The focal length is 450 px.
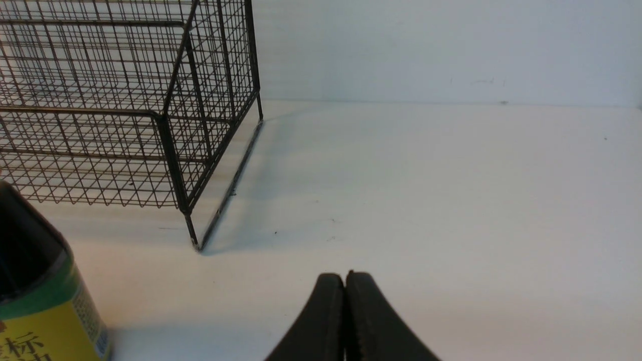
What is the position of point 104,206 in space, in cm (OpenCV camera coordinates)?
(-20.8, 1.6, 42.0)

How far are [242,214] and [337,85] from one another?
0.253 metres

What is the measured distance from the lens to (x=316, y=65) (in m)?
0.572

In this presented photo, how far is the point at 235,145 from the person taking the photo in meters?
0.508

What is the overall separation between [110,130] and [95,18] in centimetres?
13.7

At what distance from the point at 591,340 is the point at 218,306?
0.825 feet

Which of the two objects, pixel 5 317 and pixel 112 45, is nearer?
pixel 5 317

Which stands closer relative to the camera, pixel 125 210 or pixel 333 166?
pixel 125 210

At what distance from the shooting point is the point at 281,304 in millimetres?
324

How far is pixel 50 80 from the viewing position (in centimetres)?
60.3

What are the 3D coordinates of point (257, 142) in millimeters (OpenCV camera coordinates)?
(-83, -52, 514)

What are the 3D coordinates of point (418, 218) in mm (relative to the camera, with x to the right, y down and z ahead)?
(77, 26, 401)

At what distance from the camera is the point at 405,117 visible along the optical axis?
22.01 inches

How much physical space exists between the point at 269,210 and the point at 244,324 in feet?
0.412

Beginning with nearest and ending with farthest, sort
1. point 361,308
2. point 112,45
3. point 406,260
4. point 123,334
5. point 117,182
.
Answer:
1. point 361,308
2. point 123,334
3. point 406,260
4. point 117,182
5. point 112,45

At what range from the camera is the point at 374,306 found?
0.310 ft

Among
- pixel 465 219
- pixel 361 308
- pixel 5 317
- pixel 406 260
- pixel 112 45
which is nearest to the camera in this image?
pixel 361 308

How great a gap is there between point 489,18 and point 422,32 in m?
0.075

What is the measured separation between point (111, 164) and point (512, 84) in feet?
1.517

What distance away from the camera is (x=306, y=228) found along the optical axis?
1.287 ft

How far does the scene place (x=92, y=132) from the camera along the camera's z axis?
0.500m

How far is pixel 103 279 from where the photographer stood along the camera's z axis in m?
0.346

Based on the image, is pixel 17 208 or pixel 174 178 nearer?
pixel 17 208
